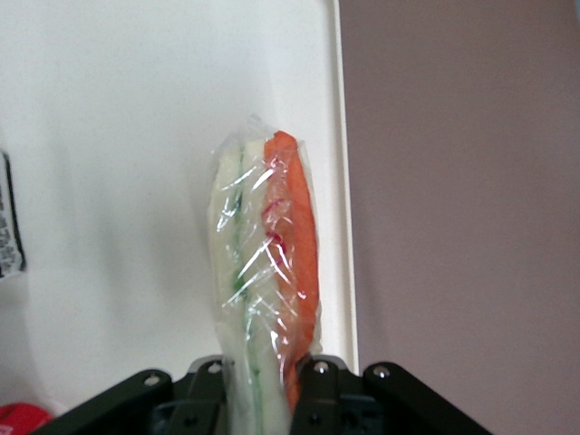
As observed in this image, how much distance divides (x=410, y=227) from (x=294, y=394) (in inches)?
6.69

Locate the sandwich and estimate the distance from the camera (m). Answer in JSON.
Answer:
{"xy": [264, 273], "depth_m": 0.112}

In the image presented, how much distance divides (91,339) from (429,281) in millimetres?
227

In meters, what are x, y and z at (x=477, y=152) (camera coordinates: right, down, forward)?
(0.134, -0.048, 0.255)

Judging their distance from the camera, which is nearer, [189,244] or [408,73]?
[189,244]

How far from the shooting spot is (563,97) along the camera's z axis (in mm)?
265

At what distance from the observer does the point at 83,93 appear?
0.22 metres

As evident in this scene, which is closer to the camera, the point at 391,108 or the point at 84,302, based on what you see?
the point at 84,302

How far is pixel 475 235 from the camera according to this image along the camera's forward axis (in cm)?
25.4

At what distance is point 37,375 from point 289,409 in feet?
0.64

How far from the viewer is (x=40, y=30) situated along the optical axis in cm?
21.2

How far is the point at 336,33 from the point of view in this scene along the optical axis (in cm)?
23.6

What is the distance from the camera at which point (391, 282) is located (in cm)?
24.5

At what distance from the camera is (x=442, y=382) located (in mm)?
251

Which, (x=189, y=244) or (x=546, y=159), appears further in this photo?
(x=546, y=159)

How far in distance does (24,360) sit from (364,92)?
10.90 inches

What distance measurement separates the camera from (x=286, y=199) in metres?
0.12

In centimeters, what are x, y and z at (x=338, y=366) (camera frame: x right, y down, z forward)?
(1.4, 4.8, 11.2)
